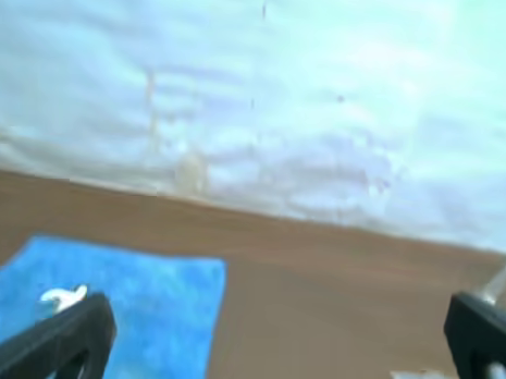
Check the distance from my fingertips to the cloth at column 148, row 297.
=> About 43.1cm
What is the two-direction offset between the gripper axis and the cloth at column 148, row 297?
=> Left by 18.4cm / down by 27.6cm
